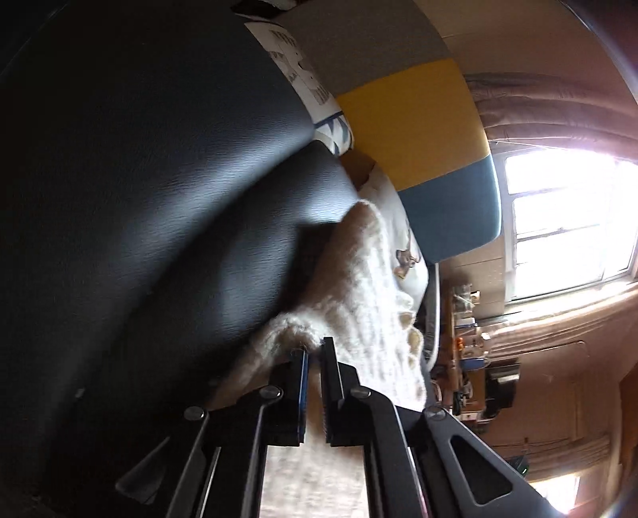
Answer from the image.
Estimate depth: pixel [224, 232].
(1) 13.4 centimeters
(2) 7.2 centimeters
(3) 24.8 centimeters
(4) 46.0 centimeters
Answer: (1)
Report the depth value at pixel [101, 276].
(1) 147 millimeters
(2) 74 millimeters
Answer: (2)
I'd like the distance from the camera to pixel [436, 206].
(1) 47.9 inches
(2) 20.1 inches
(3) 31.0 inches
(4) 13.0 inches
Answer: (3)
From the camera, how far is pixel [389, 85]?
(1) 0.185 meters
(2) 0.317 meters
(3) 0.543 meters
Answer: (3)
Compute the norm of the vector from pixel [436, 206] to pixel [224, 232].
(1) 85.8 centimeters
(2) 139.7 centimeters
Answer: (1)
